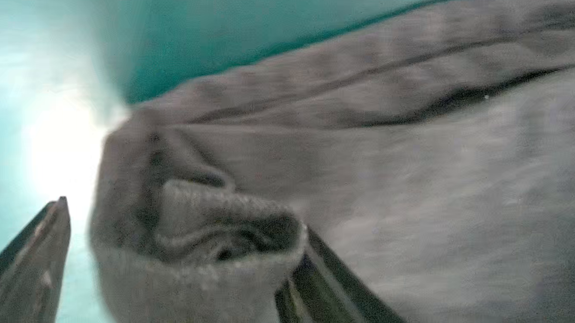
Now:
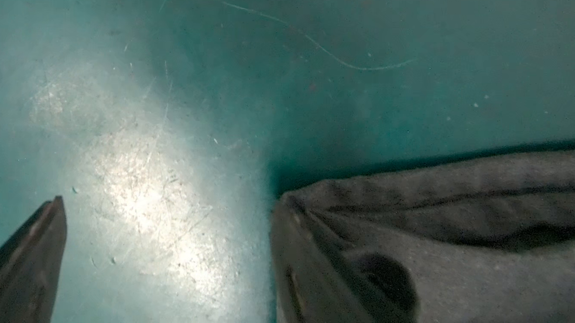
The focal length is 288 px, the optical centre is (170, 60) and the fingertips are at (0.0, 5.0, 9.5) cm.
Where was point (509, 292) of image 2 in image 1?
[412, 180]
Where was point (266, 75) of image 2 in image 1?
out of view
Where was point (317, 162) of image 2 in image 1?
[196, 59]
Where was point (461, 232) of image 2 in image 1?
[360, 116]
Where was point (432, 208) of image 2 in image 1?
[327, 93]
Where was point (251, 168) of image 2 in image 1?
[111, 86]
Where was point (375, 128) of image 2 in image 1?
out of view
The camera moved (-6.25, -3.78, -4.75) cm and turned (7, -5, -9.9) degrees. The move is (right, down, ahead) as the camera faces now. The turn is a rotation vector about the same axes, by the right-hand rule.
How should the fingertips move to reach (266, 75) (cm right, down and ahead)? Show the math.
Same point in image 1: out of view, so can't triangulate
Depth ≈ 16.2 cm
Right of the camera = (x − centre x) × depth / focal length = (266 − 170) × 16.2 / 288 = 5.4 cm
Down from the camera = (y − centre y) × depth / focal length = (75 − 60) × 16.2 / 288 = 0.8 cm
From the fingertips = (right, down, depth) − fingertips = (5.4, 0.8, 16.2) − (0.0, 5.0, 9.5) = (5.4, -4.2, 6.7) cm
Between the fingers? no
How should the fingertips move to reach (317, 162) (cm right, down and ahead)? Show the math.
Same point in image 1: (196, 59)
Lens distortion: small
Corrected for the turn = (196, 59) rotated by (-7, 5, 9.9) degrees = (219, 101)
Parallax in x = 219 − 317 = -98 px
Pixels from centre = 219 − 170 = 49 px
Depth = (focal length × move right − pixels from centre × move ahead) / parallax = (288 × (-6.25) − 49 × (-4.75)) / (-98) = (-1800 − (-232.75)) / (-98) = -1567.25 / (-98) = 16.0 cm
Right of the camera ≈ 8.2 cm
Down from the camera ≈ 5.3 cm
From the fingertips = (right, down, depth) − fingertips = (8.2, 5.3, 16.0) − (0.0, 5.0, 9.5) = (8.2, 0.3, 6.5) cm
Between the fingers? no
